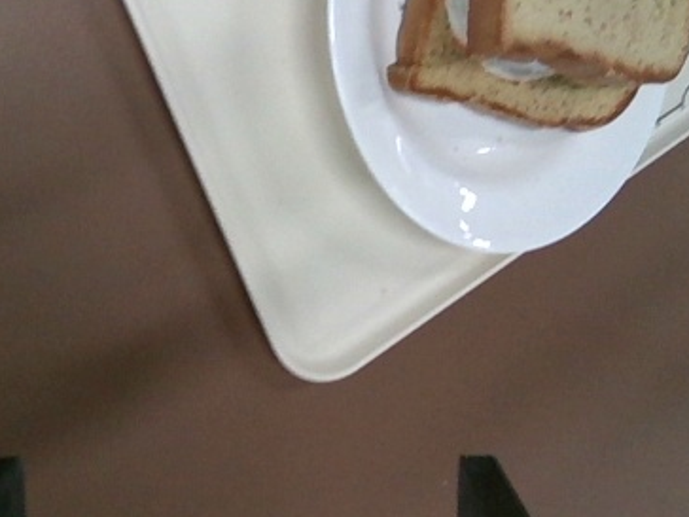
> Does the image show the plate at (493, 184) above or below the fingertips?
above
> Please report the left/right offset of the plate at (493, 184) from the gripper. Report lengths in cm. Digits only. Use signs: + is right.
11.8
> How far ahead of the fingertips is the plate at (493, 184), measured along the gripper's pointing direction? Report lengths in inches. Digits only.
9.2
